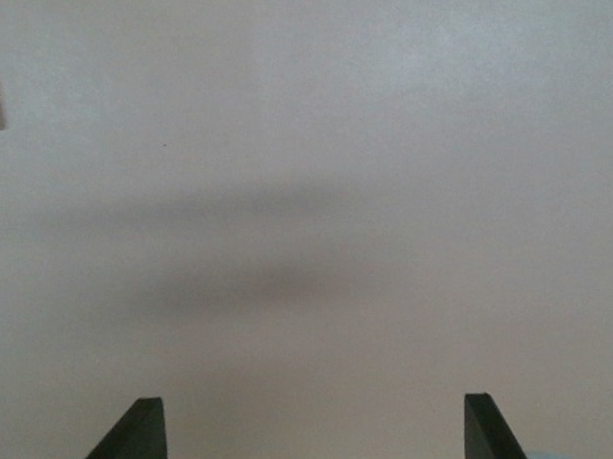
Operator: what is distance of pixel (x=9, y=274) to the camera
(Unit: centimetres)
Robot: 63.4 cm or so.
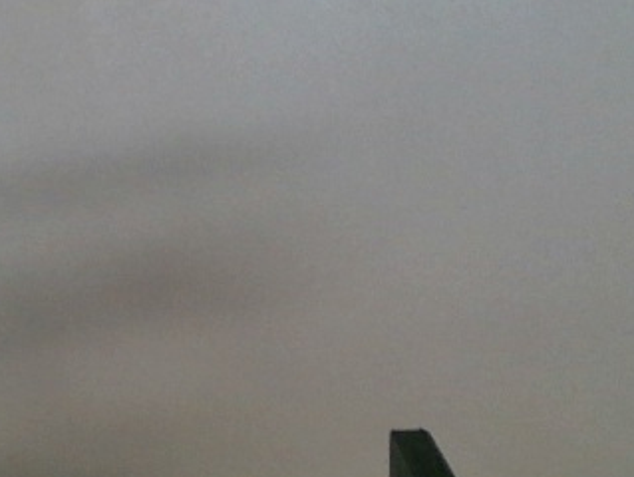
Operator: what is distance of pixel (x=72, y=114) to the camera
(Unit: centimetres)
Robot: 55.7 cm or so.
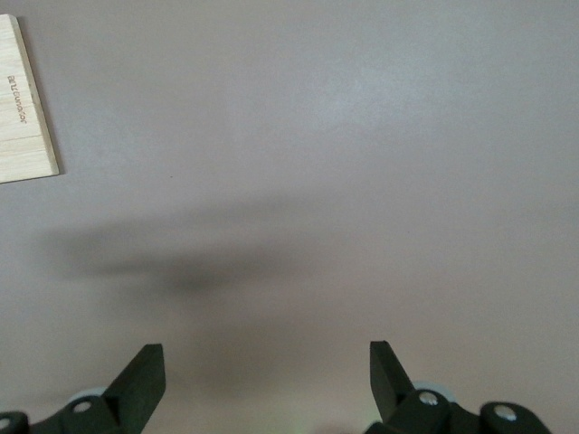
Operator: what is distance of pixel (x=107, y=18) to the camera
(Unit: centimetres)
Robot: 51.8 cm or so.
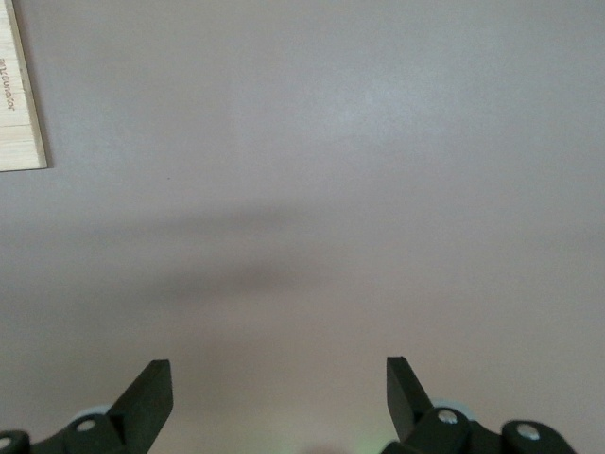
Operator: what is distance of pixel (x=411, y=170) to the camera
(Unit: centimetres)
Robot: 55.2 cm or so.
